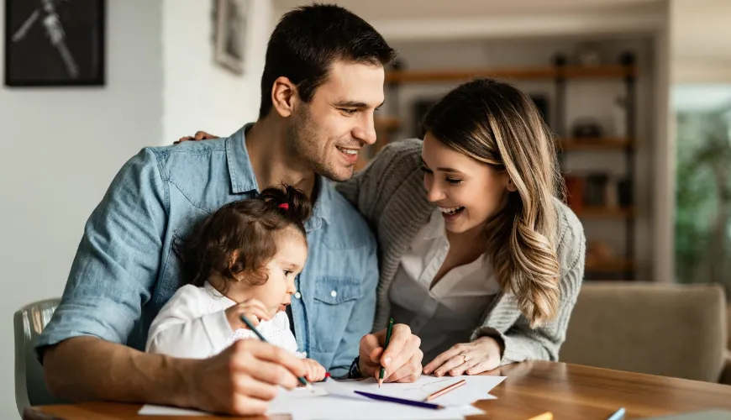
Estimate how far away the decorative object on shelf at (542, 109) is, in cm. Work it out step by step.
Opposite edges: (530, 94), (549, 127)
Physical size ≈ 36.2 cm
Apparent size = √((549 - 530)² + (127 - 94)²) = 38 px
Focal length ≈ 720 px
Distance = focal length × physical size / apparent size = 720 × 36.2 / 38 = 685.9 cm
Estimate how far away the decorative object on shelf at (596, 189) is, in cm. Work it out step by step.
Opposite edges: (597, 172), (594, 206)
Physical size ≈ 31.4 cm
Apparent size = √((597 - 594)² + (206 - 172)²) = 34 px
Distance = focal length × physical size / apparent size = 720 × 31.4 / 34 = 664.9 cm
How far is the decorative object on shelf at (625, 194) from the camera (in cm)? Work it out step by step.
Opposite edges: (624, 177), (625, 207)
Physical size ≈ 27.5 cm
Apparent size = √((625 - 624)² + (207 - 177)²) = 30 px
Distance = focal length × physical size / apparent size = 720 × 27.5 / 30 = 660.0 cm
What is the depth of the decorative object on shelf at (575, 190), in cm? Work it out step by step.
Opposite edges: (572, 174), (575, 211)
Physical size ≈ 34.9 cm
Apparent size = √((575 - 572)² + (211 - 174)²) = 37 px
Distance = focal length × physical size / apparent size = 720 × 34.9 / 37 = 679.1 cm
